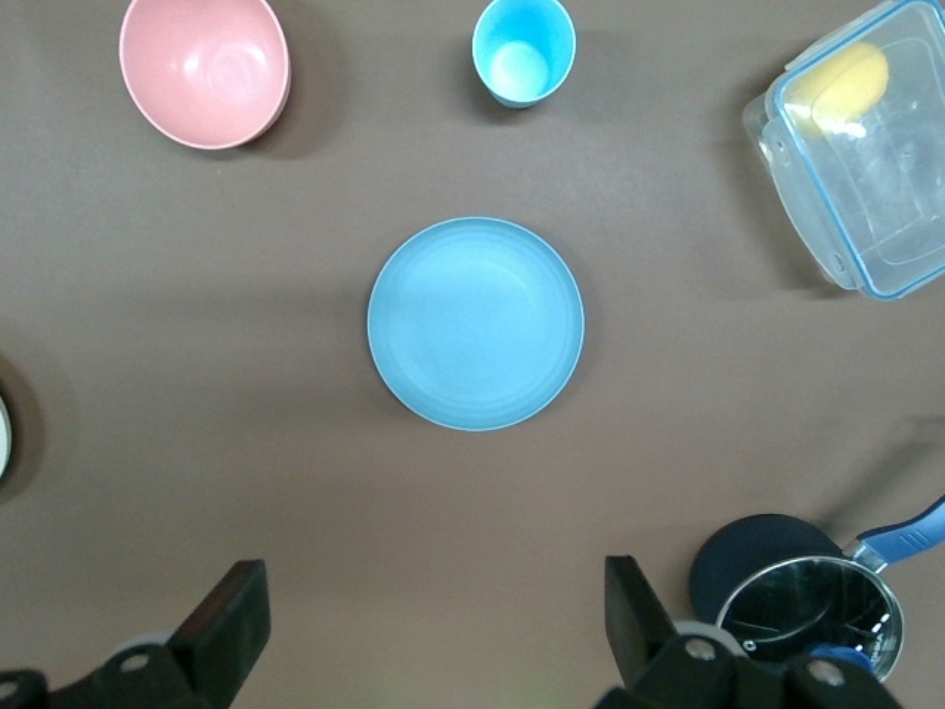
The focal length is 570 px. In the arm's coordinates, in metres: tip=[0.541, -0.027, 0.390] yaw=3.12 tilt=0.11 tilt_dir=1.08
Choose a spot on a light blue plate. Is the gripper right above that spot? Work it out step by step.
Light blue plate: pixel (476, 324)
Going straight down, the gripper lands at: (480, 331)
Gap right in the image ≈ -0.004 m
Gap up in the image ≈ 0.008 m
Image right, in the arm's axes = (cos(yaw), sin(yaw)) = (cos(3.12), sin(3.12)) = (-1.000, 0.022)
Image up, in the arm's axes = (-sin(yaw), cos(yaw)) = (-0.022, -1.000)
Move = gap right × image right + gap up × image up = -0.004 × (-1.000, 0.022) + 0.008 × (-0.022, -1.000) = (0.004, -0.008) m
Goal = tip + move = (0.541, -0.027) + (0.004, -0.008) = (0.545, -0.035) m
Length of the move = √(0.004² + (-0.008)²) = 0.009 m
Lined up (within 0.02 m)? 0.009 < 0.02, so yes
